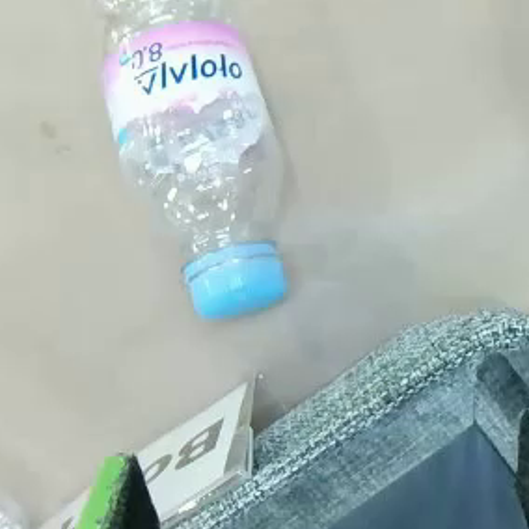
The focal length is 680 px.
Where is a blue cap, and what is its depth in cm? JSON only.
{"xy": [237, 280], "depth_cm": 21.9}
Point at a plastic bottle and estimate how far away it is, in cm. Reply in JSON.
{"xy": [196, 140], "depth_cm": 22.1}
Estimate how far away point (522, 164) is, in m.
0.243
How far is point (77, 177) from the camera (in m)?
0.271
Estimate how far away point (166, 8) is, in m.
0.243
